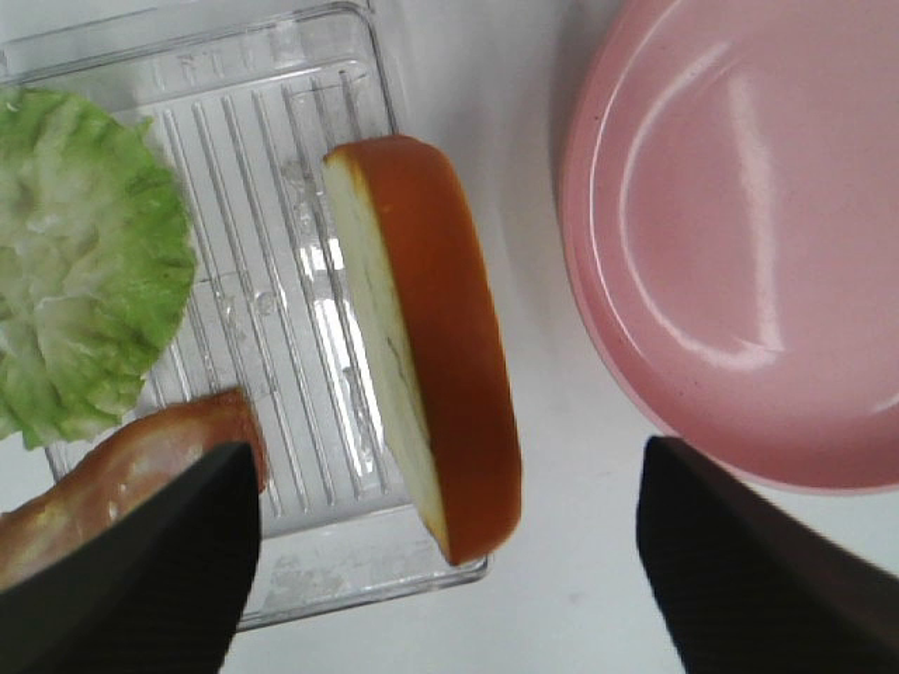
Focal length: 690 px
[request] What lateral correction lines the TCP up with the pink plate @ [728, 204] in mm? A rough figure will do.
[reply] 108 millimetres to the right
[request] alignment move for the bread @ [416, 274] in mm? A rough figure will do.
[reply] 5 millimetres to the left / 32 millimetres up
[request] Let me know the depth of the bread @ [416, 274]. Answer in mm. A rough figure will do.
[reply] 130 millimetres
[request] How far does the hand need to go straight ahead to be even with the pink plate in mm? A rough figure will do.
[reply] 155 millimetres
